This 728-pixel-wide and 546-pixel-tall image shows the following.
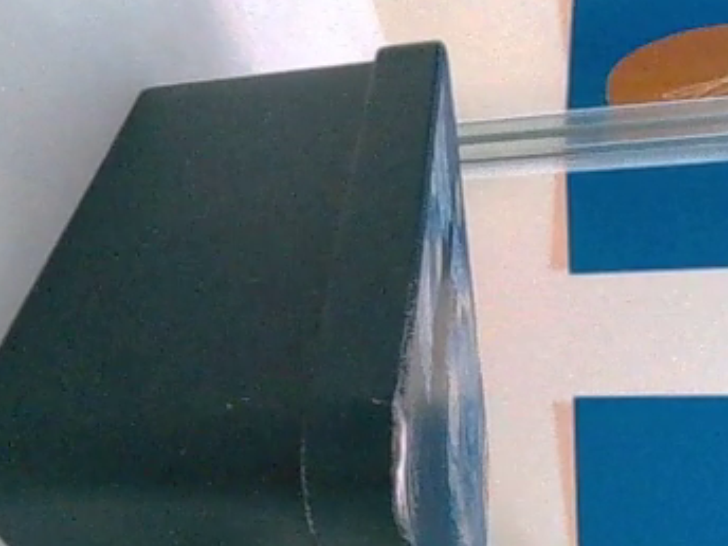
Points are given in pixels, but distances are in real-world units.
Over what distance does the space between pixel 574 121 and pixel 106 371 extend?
0.685m

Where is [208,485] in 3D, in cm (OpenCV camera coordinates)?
(-2.3, 3.2, 12.2)

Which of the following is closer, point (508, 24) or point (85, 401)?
point (85, 401)

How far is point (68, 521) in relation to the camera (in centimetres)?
13.2

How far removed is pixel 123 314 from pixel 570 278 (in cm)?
64.6

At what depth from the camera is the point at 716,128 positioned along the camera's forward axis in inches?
29.47

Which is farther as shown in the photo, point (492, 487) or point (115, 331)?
point (492, 487)

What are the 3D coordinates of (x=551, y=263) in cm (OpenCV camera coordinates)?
(16.6, -0.7, 75.9)

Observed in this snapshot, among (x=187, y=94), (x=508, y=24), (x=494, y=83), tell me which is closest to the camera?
(x=187, y=94)

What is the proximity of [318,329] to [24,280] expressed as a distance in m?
0.062

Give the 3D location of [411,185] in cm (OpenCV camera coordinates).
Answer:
(0.9, -1.6, 15.8)

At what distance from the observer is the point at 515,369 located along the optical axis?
2.412 feet

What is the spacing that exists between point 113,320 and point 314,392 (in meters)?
0.043

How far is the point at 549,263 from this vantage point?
76.0cm

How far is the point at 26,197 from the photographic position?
159mm

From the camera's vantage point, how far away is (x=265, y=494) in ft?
0.393

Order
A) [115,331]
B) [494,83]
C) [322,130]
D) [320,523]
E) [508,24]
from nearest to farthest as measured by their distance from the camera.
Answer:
[320,523]
[115,331]
[322,130]
[508,24]
[494,83]

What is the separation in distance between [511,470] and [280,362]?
61.3 centimetres

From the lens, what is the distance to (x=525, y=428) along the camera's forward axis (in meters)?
0.717

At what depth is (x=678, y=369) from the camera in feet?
2.334

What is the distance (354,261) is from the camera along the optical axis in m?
0.144

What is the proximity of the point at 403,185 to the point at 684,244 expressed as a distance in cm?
64.5

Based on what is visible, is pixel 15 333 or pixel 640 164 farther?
pixel 640 164
